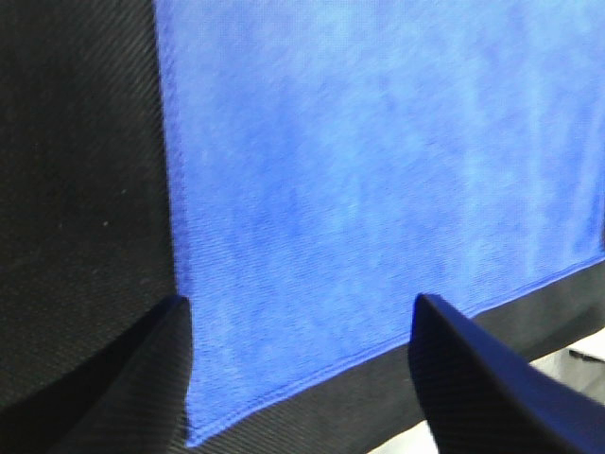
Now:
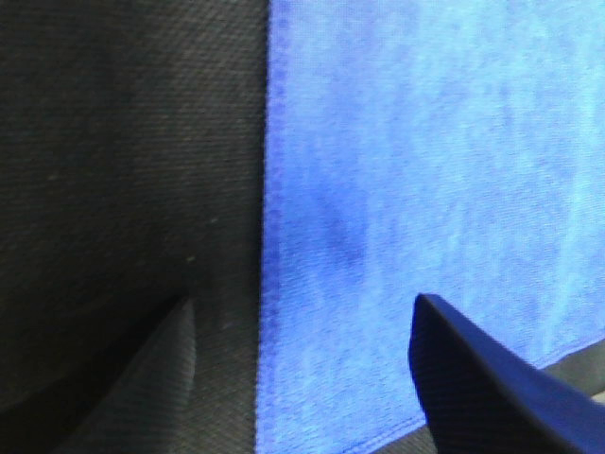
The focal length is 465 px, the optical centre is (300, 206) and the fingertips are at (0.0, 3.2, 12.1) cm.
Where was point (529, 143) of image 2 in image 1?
[416, 125]
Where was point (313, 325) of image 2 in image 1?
[225, 281]
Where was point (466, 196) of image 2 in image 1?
[360, 170]
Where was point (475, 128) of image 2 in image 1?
[360, 113]
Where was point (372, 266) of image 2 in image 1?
[277, 230]
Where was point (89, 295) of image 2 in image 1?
[19, 252]
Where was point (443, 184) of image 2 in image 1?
[336, 161]
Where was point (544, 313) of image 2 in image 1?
[452, 274]
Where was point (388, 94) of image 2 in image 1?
[272, 85]
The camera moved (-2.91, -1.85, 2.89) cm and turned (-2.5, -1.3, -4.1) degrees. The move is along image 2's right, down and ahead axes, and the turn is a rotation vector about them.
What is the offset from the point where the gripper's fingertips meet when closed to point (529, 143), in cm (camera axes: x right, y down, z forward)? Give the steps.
Same point in image 1: (416, 125)
Lens distortion: small
Corrected for the turn = (416, 125) rotated by (2.5, 1.3, 4.1) degrees = (435, 112)
Disparity in x = 435 - 529 = -94 px
Pixels from centre = 435 - 300 = 135 px
Depth = (focal length · move right - pixels from centre · move ahead) / disparity = (465 · (-2.91) - 135 · 2.89) / (-94) = (-1353.15 - 390.15) / (-94) = -1743.3 / (-94) = 18.5 cm
Right of the camera = (x - centre x) · depth / focal length = (529 - 300) · 18.5 / 465 = 9.1 cm
Down from the camera = (y - centre y) · depth / focal length = (143 - 206) · 18.5 / 465 = -2.5 cm
Offset = (right, down, depth) - fingertips = (9.1, -2.5, 18.5) - (0.0, 3.2, 12.1) = (9.1, -5.7, 6.4) cm
Would the fingertips close on that exact spot? no
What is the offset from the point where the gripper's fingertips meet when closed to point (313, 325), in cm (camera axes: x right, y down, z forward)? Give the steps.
Same point in image 1: (225, 281)
Lens distortion: small
Corrected for the turn = (225, 281) rotated by (2.5, 1.3, 4.1) degrees = (232, 255)
Disparity in x = 232 - 313 = -81 px
Pixels from centre = 232 - 300 = -68 px
Depth = (focal length · move right - pixels from centre · move ahead) / disparity = (465 · (-2.91) - (-68) · 2.89) / (-81) = (-1353.15 - (-196.52)) / (-81) = -1156.63 / (-81) = 14.3 cm
Right of the camera = (x - centre x) · depth / focal length = (313 - 300) · 14.3 / 465 = 0.4 cm
Down from the camera = (y - centre y) · depth / focal length = (325 - 206) · 14.3 / 465 = 3.7 cm
Offset = (right, down, depth) - fingertips = (0.4, 3.7, 14.3) - (0.0, 3.2, 12.1) = (0.4, 0.5, 2.2) cm
Would the fingertips close on that exact spot? no
